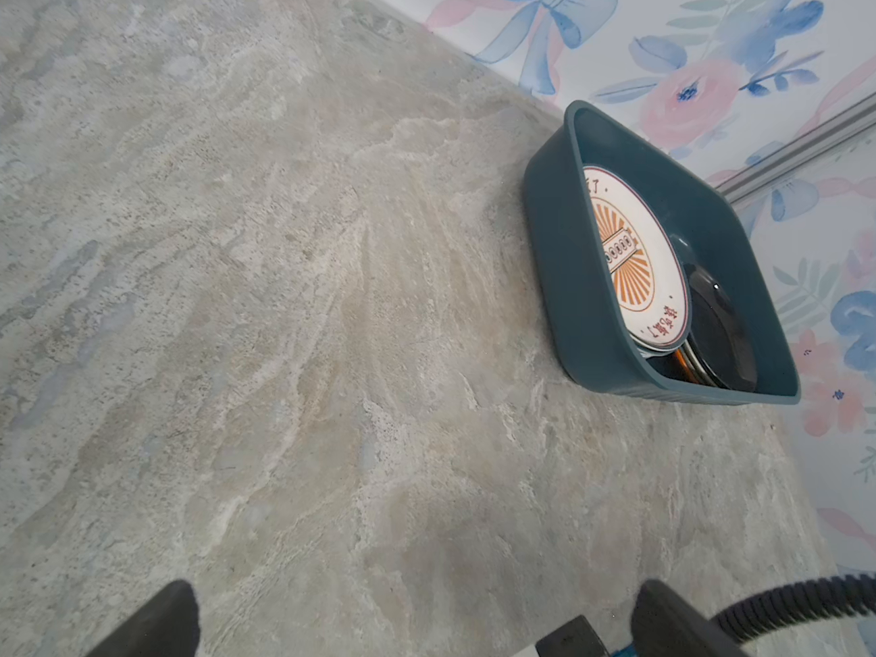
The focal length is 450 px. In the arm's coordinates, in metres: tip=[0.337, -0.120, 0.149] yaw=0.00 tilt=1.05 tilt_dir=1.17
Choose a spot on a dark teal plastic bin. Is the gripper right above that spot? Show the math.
Dark teal plastic bin: at (600, 356)
Where the gripper would land: (246, 587)
Error right in the picture ≈ 0.221 m
Error up in the picture ≈ 0.140 m
Picture right, in the arm's axes = (cos(yaw), sin(yaw)) = (cos(0.00), sin(0.00)) = (1.000, 0.000)
Picture up, in the arm's axes = (-sin(yaw), cos(yaw)) = (0.000, 1.000)
Move = error right × picture right + error up × picture up = 0.221 × (1.000, 0.000) + 0.140 × (0.000, 1.000) = (0.221, 0.140) m
New position = tip + move = (0.337, -0.120) + (0.221, 0.140) = (0.558, 0.020) m
Length of the move = √(0.221² + 0.140²) = 0.262 m
Lined up (within 0.02 m)? 0.262 ≥ 0.02, so no
